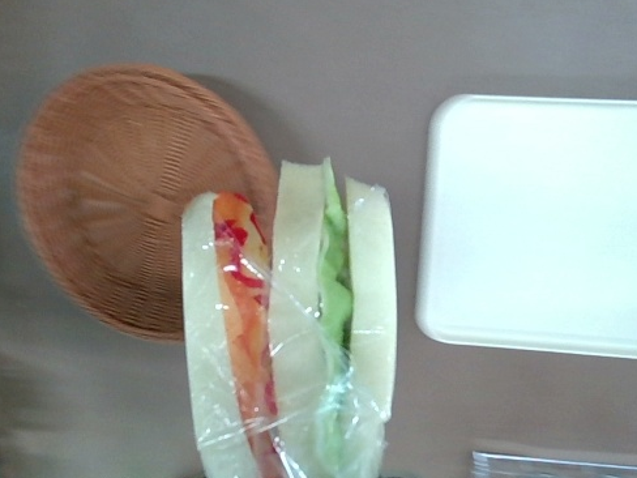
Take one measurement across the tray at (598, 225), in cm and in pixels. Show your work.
Real span ≈ 26.9 cm
Edges: (591, 354), (599, 101)
Span in the image = √((599 − 591)² + (354 − 101)²) = 253 px
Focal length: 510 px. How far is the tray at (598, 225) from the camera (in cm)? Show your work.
Depth = focal length × real span / span in the image = 510 × 26.9 / 253 = 54.2 cm
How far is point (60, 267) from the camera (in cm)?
57.3
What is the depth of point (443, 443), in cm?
64.1
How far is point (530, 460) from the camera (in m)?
0.63
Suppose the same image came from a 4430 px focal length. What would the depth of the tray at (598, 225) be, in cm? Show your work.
Depth = focal length × real span / span in the image = 4430 × 26.9 / 253 = 471.0 cm
